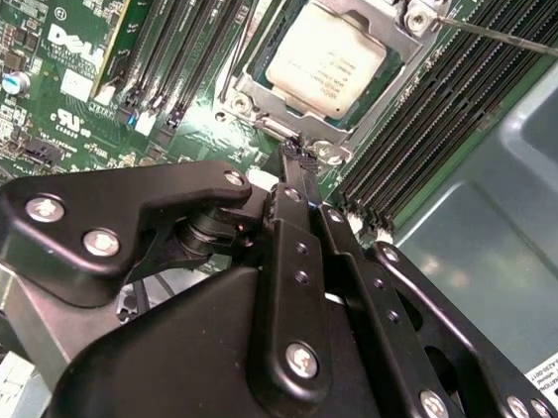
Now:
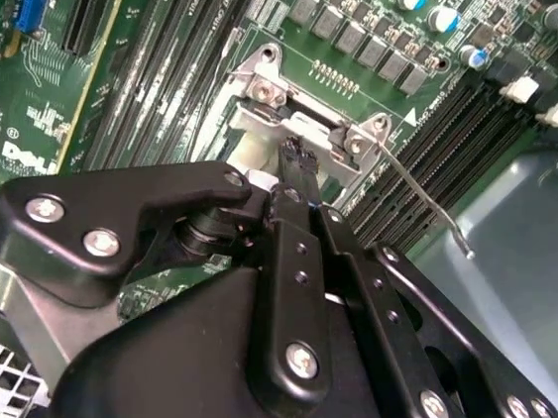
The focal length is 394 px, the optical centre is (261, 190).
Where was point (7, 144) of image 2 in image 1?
[54, 27]
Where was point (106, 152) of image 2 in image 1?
[157, 35]
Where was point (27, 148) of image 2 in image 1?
[74, 31]
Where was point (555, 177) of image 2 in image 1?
out of view
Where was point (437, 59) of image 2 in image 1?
out of view
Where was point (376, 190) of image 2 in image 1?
[431, 76]
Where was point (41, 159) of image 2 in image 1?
[87, 45]
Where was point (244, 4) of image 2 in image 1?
out of view
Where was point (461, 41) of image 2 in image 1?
out of view
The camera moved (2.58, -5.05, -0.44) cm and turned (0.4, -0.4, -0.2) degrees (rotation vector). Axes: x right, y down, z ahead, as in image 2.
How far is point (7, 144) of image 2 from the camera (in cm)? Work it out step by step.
Match in image 1: (54, 27)
Lens distortion: small
Corrected for the turn = (54, 27) rotated by (-0.4, 0.4, 0.2) degrees = (59, 30)
Parallax in y = 30 - 144 = -114 px
Pixels from centre = 30 - 190 = -160 px
Depth = (focal length * move down - pixels from centre * move ahead) / parallax = (394 * (-5.05) - (-160) * (-0.44)) / (-114) = (-1989.7 - 70.4) / (-114) = -2060.1 / (-114) = 18.1 cm
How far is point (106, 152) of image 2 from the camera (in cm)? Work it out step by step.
Match in image 1: (157, 35)
Lens distortion: small
Corrected for the turn = (157, 35) rotated by (-0.4, 0.4, 0.2) degrees = (161, 38)
Parallax in y = 38 - 152 = -114 px
Pixels from centre = 38 - 190 = -152 px
Depth = (focal length * move down - pixels from centre * move ahead) / parallax = (394 * (-5.05) - (-152) * (-0.44)) / (-114) = (-1989.7 - 66.88) / (-114) = -2056.58 / (-114) = 18.0 cm
